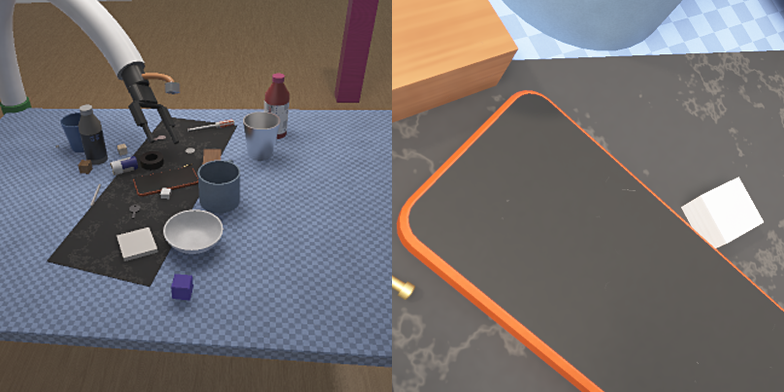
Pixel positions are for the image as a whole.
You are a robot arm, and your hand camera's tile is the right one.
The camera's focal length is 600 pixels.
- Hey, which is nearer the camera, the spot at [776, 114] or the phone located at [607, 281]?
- the phone located at [607, 281]
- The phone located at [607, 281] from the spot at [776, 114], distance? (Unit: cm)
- 13 cm
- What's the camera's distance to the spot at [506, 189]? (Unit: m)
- 0.19 m
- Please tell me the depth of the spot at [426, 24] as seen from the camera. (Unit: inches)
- 7 in
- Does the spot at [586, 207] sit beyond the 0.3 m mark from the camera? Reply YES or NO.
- NO
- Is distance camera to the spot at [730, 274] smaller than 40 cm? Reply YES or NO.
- YES
